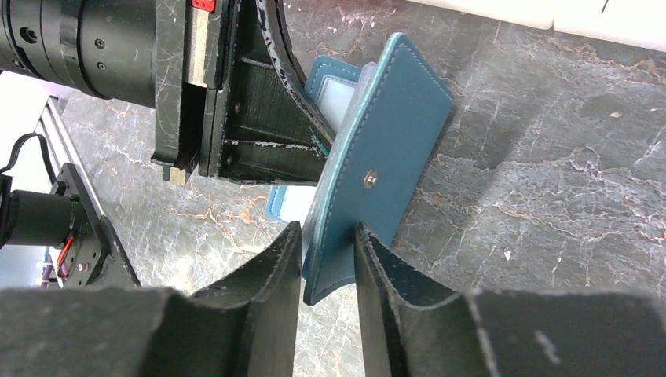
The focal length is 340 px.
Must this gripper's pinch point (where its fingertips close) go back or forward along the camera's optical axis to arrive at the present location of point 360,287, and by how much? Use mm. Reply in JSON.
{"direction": "back", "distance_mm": 42}

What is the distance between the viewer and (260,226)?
0.251 metres

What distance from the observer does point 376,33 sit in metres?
0.223

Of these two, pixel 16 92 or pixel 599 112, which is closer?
pixel 599 112

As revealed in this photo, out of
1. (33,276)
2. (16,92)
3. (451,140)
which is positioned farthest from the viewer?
(16,92)

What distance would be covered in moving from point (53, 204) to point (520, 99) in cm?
47.7

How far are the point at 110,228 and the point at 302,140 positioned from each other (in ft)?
1.052

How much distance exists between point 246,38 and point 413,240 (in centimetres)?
12.9

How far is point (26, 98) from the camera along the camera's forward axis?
22.87 inches

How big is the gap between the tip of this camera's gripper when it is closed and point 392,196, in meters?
0.036

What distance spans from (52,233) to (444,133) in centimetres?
44.2

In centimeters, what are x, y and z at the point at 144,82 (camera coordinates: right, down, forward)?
(-7.9, -4.5, 14.1)

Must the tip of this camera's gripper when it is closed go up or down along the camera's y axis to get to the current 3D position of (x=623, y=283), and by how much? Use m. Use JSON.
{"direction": "down", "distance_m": 0.021}

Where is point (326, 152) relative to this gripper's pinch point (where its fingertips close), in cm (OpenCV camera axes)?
(-0.1, -3.6, 2.5)

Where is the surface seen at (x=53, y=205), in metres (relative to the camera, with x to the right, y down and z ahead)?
(-0.322, 0.018, 0.391)

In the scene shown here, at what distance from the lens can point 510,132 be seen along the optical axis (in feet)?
0.547

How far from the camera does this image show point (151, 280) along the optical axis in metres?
0.319

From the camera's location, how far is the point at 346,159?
4.83 inches

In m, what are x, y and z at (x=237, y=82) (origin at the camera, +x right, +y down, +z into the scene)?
(-0.041, -0.047, 0.149)

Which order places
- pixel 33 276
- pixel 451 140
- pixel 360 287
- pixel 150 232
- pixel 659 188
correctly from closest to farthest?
pixel 360 287
pixel 659 188
pixel 451 140
pixel 150 232
pixel 33 276

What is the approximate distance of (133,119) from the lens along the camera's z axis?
1.308ft

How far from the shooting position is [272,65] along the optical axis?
14.6 centimetres

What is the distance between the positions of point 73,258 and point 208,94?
1.243 feet

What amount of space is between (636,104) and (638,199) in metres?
0.040

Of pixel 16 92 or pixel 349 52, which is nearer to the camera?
pixel 349 52

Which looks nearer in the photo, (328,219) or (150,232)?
(328,219)

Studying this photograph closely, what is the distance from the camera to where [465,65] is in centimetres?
18.6
